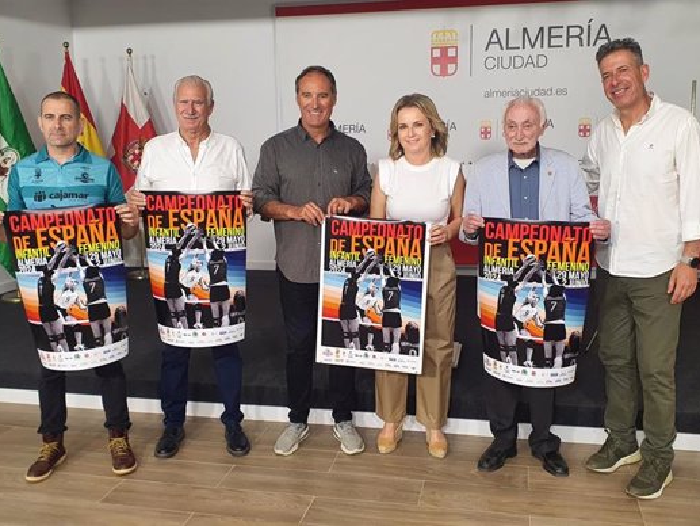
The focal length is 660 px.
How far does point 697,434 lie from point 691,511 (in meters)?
0.56

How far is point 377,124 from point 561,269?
3383mm

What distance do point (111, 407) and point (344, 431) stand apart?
3.25 ft

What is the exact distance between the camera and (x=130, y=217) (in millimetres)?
2633

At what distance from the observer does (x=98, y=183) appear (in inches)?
105

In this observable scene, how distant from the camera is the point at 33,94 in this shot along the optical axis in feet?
17.9

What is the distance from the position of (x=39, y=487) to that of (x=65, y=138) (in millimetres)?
1390

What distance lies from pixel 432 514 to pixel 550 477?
55 centimetres

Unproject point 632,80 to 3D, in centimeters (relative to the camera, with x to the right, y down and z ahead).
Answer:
(98, -63, 224)

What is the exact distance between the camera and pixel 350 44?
5414mm

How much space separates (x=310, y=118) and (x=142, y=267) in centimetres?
374

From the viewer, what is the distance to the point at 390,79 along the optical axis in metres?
5.39

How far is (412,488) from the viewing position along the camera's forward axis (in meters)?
2.57

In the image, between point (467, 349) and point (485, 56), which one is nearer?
point (467, 349)

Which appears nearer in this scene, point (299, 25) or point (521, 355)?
point (521, 355)

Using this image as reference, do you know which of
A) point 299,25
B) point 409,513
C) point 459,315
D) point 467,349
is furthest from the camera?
point 299,25

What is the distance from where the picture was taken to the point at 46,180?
2.59 m

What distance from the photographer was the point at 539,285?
2.41 m

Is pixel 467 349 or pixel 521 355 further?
pixel 467 349

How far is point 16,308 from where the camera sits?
15.9ft

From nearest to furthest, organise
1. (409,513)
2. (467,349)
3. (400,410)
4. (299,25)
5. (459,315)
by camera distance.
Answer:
(409,513)
(400,410)
(467,349)
(459,315)
(299,25)

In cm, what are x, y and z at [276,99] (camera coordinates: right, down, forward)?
(-63, -141, 569)

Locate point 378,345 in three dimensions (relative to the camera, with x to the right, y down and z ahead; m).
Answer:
(0.12, 0.33, 2.67)
